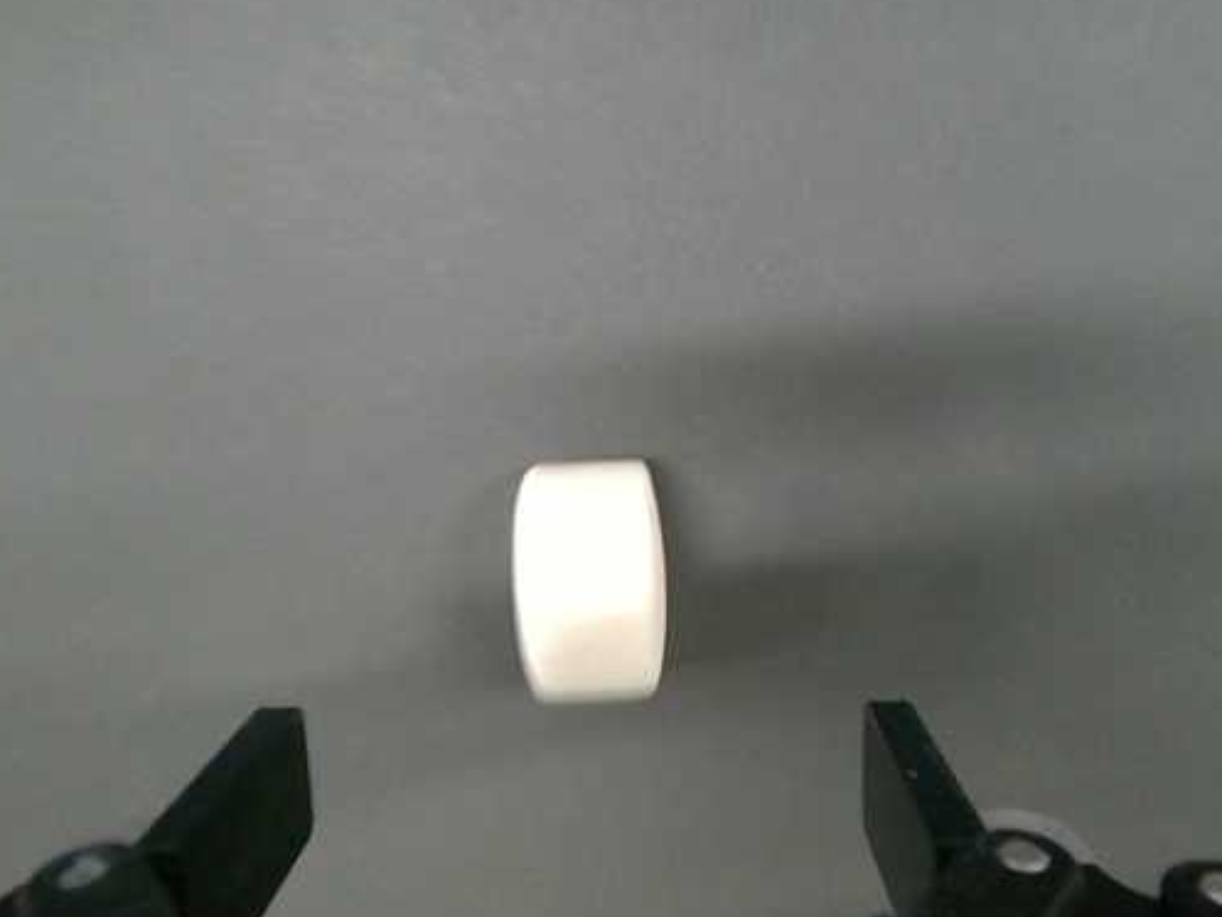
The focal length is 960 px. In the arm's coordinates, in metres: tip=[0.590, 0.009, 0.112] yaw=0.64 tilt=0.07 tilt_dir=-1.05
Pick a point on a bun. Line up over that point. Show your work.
Bun: pixel (591, 578)
Where the gripper would land: (608, 622)
Gap right in the image ≈ -0.004 m
Gap up in the image ≈ 0.011 m
Image right, in the arm's axes = (cos(yaw), sin(yaw)) = (cos(0.64), sin(0.64)) = (0.802, 0.597)
Image up, in the arm's axes = (-sin(yaw), cos(yaw)) = (-0.597, 0.802)
Move = gap right * image right + gap up * image up = -0.004 * (0.802, 0.597) + 0.011 * (-0.597, 0.802) = (-0.010, 0.006) m
Target = tip + move = (0.590, 0.009) + (-0.010, 0.006) = (0.580, 0.015) m
Length of the move = sqrt((-0.010)^2 + 0.006^2) = 0.012 m
Lined up to begin with (within 0.02 m)? 0.012 < 0.02, so yes
